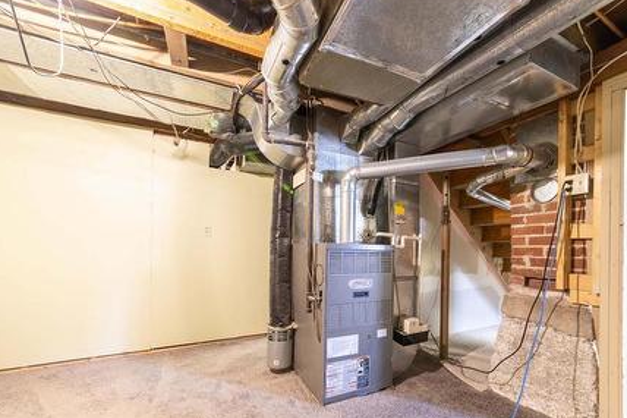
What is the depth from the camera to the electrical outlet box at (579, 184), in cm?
163.2
